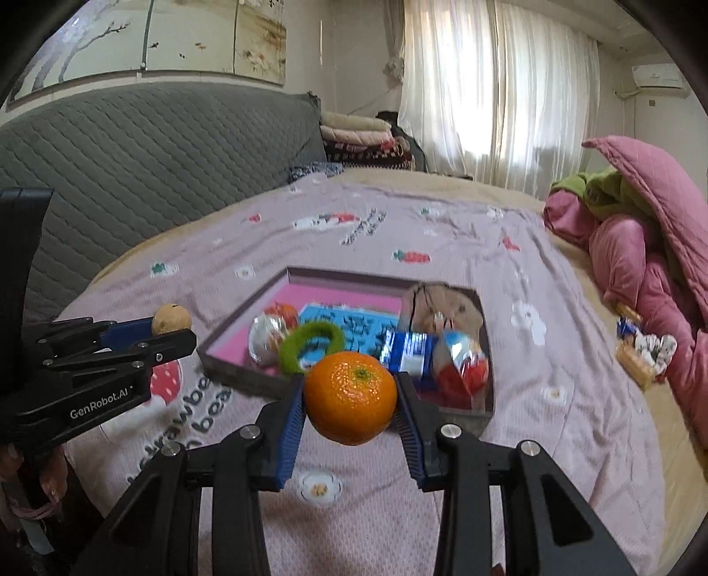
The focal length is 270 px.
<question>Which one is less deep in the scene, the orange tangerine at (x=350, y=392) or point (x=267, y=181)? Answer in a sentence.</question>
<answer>That's the orange tangerine at (x=350, y=392).</answer>
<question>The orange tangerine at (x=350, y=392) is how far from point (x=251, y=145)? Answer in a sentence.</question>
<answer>I'd say 50.4 inches.</answer>
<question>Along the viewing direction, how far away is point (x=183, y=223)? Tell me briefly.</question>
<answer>29.8 inches or so.</answer>
